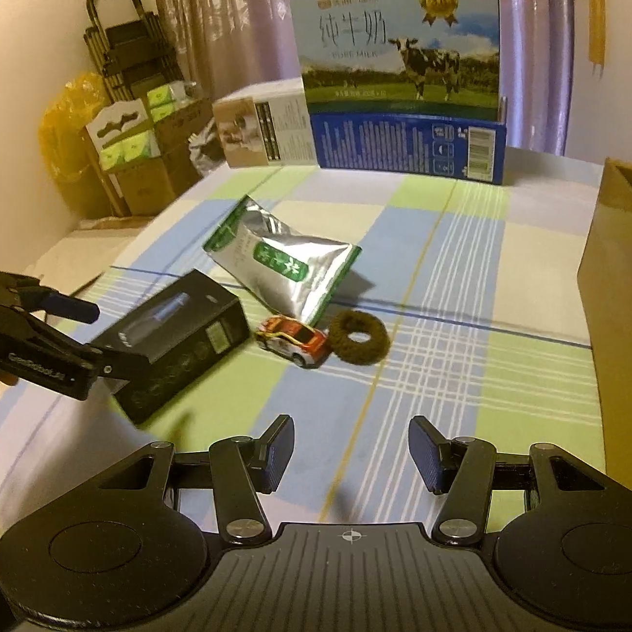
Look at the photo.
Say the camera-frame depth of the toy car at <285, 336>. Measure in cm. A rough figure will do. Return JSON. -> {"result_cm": 27}
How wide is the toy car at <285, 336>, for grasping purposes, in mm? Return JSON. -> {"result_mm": 29}
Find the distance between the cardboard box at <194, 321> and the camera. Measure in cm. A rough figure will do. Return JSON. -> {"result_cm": 26}
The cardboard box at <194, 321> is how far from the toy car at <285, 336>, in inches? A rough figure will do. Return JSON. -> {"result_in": 3}
